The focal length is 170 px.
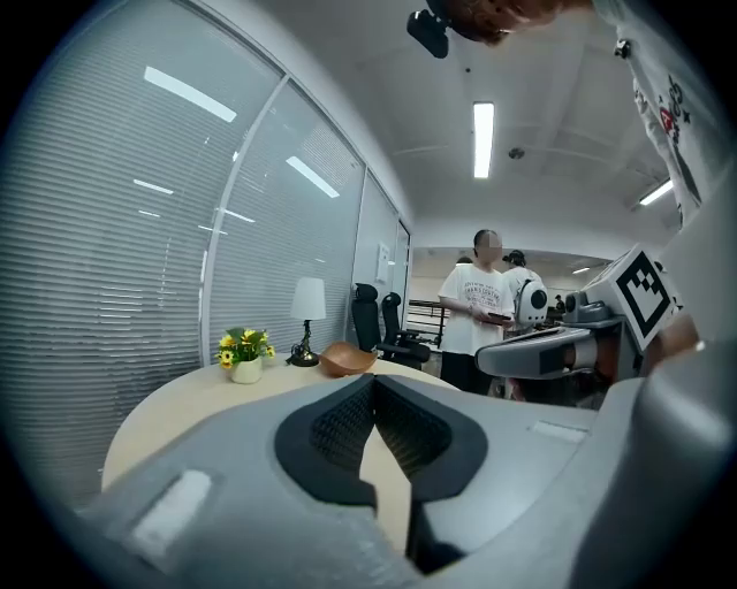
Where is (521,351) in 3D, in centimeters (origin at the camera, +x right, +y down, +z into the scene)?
(12.0, 4.8, 10.9)

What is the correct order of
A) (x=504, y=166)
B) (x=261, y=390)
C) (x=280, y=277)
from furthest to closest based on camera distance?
(x=504, y=166) > (x=280, y=277) > (x=261, y=390)

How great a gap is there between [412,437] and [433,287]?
422.6cm

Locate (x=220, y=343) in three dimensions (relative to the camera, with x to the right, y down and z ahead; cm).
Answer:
(-49.0, 17.1, 45.4)

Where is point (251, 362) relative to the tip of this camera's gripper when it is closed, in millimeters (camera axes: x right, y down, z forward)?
(-397, 182, 373)

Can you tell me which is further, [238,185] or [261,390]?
[238,185]

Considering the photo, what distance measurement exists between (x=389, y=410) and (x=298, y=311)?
66.2cm

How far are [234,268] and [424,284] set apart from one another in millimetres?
3914

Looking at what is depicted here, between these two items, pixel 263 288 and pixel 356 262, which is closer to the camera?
pixel 263 288

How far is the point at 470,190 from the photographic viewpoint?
2.904 metres

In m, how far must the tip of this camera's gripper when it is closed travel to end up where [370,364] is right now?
0.563

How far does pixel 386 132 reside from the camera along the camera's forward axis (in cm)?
196.9

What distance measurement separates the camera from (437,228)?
3251 mm

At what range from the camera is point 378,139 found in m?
1.801

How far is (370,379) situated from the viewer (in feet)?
0.326

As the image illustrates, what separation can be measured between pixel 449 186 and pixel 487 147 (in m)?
1.746

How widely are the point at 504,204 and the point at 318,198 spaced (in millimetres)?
3469

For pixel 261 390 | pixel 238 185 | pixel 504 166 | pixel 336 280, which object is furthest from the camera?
pixel 504 166

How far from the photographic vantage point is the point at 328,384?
0.091m

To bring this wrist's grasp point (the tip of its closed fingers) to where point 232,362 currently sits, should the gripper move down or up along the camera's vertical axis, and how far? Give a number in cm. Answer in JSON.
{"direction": "down", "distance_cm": 16.5}

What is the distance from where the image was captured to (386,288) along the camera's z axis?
7.610 feet

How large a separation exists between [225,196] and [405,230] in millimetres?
3046

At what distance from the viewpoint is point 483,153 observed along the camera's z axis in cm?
154.9

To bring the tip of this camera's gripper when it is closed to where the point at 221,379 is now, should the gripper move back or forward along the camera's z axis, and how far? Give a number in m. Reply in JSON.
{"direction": "forward", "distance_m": 0.335}

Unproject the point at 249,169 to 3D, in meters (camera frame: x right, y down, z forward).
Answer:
(-0.577, -0.582, 0.630)

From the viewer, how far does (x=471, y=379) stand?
1071 millimetres
